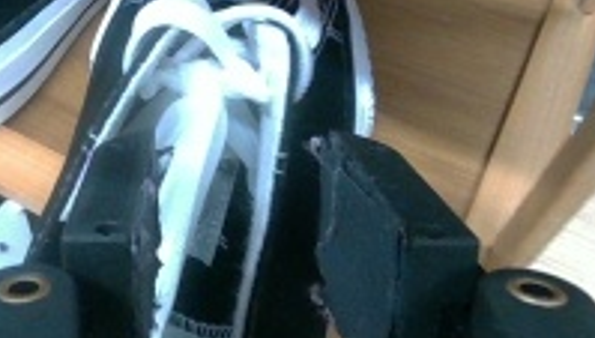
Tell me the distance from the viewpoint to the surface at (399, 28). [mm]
Around 265 mm
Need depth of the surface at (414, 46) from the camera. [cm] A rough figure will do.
Around 26 cm
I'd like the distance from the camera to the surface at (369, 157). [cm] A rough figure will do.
Around 10 cm
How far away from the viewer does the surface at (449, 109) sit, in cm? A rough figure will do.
Around 24 cm
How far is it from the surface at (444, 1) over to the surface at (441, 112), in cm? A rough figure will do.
Around 6 cm
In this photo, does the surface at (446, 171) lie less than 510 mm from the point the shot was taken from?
Yes
